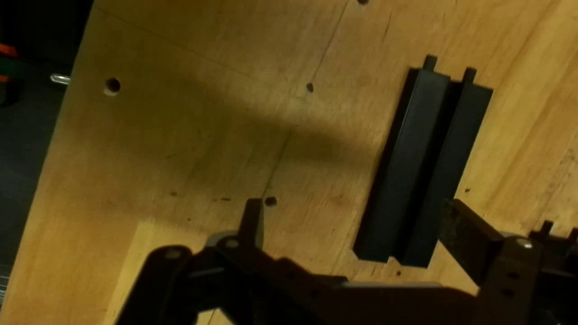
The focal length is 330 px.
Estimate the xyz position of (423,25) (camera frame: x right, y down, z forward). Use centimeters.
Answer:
(9.6, -10.0, 23.9)

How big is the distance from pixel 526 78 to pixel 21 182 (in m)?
0.442

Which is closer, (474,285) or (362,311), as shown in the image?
(362,311)

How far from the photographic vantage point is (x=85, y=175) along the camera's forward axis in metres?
0.223

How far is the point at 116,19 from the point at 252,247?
17.6cm

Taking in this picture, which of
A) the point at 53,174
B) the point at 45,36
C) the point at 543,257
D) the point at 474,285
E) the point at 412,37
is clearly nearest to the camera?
the point at 543,257

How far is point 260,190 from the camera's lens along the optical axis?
249mm

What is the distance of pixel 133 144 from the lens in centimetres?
22.4

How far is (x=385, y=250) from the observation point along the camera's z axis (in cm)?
27.3

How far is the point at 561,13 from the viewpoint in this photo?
256 mm

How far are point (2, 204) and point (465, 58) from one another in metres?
0.416

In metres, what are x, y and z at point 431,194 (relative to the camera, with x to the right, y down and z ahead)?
(0.111, 0.024, 0.261)

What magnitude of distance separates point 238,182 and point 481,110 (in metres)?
0.190

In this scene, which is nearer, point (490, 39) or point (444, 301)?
point (444, 301)

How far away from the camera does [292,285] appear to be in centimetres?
8.6

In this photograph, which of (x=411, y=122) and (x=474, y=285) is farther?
(x=474, y=285)

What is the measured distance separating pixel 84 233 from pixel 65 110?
8.5 centimetres

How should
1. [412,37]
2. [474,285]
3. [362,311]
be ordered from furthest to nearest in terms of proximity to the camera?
[474,285] > [412,37] > [362,311]

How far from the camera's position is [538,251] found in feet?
0.367

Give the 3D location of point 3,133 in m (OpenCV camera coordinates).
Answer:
(-0.248, -0.027, 0.286)

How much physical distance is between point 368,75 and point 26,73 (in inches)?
10.36

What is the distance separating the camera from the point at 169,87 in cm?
21.9

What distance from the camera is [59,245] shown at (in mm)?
232
